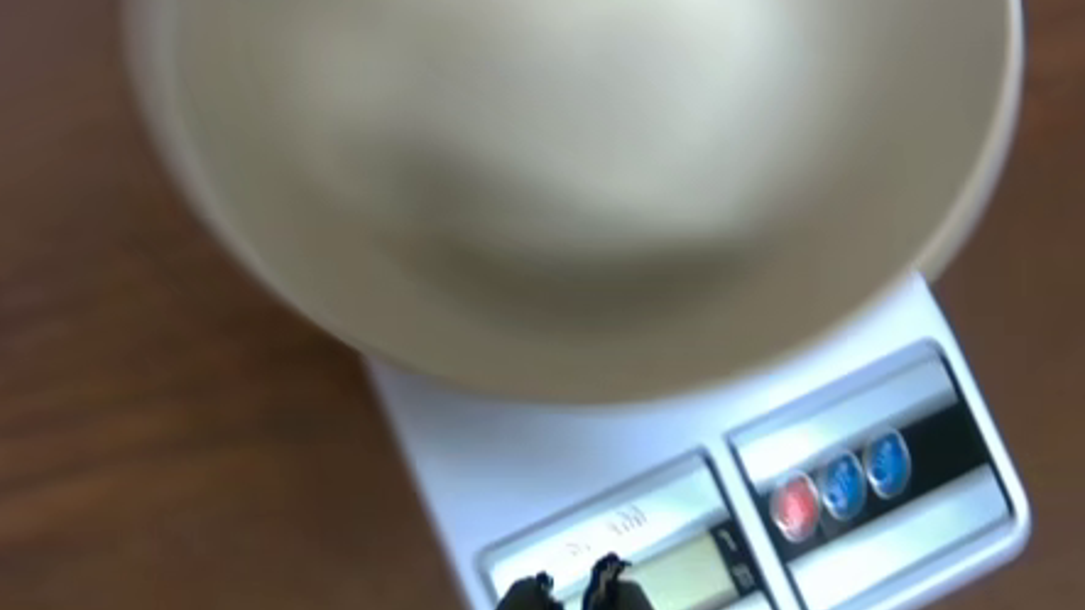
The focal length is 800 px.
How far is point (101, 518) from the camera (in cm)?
22.2
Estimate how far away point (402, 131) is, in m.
0.205
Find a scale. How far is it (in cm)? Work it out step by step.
Pixel: (804, 493)
Opposite edges: (443, 549), (1007, 459)
Apparent size = sqrt((1007 - 443)^2 + (549 - 459)^2) = 571 px
Actual size: about 15.6 cm
Distance from the camera = focal length * actual size / apparent size = 800 * 15.6 / 571 = 21.9 cm
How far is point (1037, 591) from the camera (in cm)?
23.0
